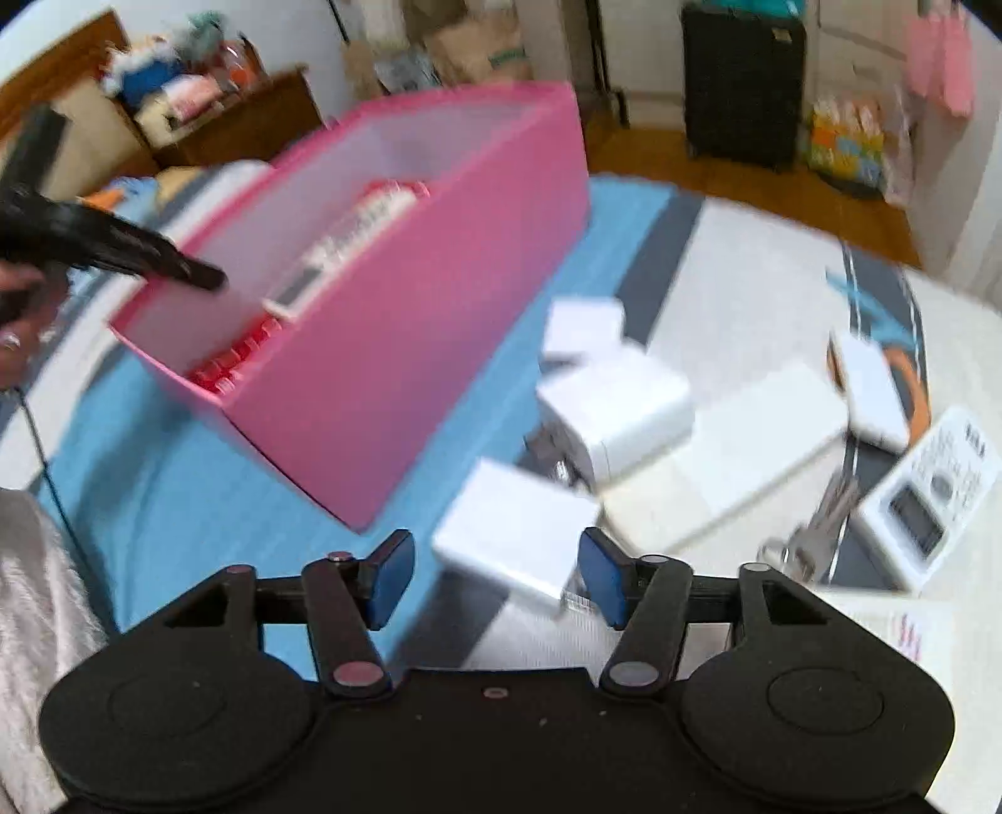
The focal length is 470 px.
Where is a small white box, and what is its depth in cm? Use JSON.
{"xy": [582, 326], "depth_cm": 24.7}
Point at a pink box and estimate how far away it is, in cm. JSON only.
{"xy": [342, 399], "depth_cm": 18.2}
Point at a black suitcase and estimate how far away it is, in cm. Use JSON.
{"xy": [725, 91], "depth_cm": 91.5}
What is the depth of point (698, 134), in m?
1.07
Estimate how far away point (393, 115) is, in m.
0.32
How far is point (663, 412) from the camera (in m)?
0.18
